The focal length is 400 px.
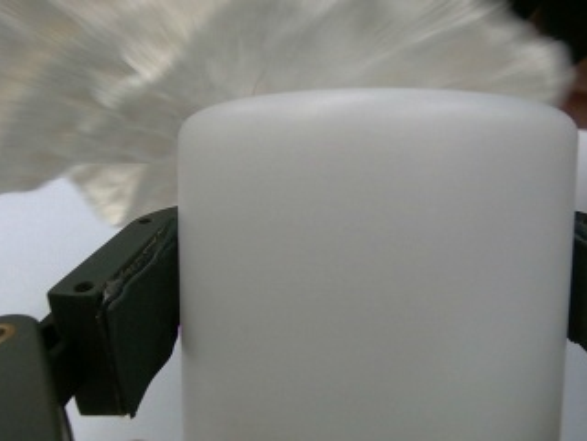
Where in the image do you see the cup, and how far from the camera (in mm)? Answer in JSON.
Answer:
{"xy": [375, 267], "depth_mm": 57}

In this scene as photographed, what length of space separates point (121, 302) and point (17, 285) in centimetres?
23.2

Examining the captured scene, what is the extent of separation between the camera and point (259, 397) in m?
0.064

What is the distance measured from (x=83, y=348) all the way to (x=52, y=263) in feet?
0.752

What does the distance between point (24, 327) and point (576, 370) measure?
197mm

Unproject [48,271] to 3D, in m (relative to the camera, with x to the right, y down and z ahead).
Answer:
(-0.153, 0.032, 0.260)

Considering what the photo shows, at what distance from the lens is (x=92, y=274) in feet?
0.241

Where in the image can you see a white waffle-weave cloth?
(116, 90)

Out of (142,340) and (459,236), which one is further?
(142,340)

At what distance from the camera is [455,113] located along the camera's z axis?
0.184ft

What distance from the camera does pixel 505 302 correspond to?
0.059 metres

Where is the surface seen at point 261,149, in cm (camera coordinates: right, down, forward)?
(-0.5, -1.1, 6.1)

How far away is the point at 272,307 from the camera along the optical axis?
62mm

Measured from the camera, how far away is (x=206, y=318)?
7.1cm

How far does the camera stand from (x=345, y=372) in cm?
5.9

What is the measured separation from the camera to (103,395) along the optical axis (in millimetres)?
73

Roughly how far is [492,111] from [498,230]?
0.70 inches
